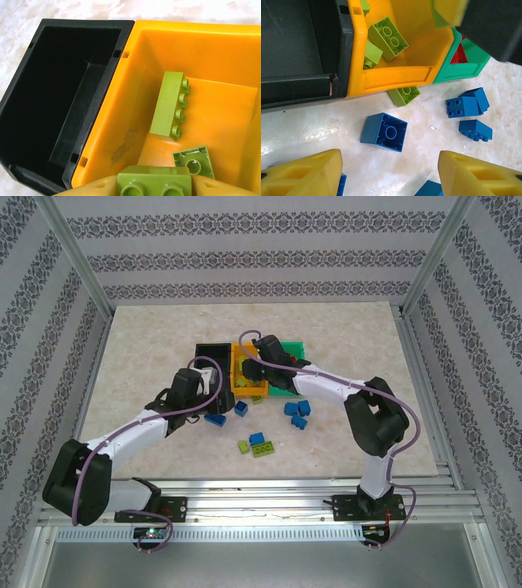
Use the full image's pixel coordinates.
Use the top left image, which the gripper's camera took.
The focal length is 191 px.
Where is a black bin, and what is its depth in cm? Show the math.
Position in the image: (29, 86)
Opposite edges: (21, 182), (83, 20)
Apparent size = √((83 - 21)² + (182 - 20)²) = 173 px
True size ≈ 17.8 cm
Distance from the camera = focal length × true size / apparent size = 191 × 17.8 / 173 = 19.7 cm
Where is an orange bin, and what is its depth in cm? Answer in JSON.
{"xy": [208, 43], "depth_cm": 14.6}
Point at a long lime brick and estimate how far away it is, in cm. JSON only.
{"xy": [170, 103], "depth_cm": 17.8}
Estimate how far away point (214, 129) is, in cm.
18.8
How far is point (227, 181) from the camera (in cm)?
17.1
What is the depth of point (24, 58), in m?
0.199
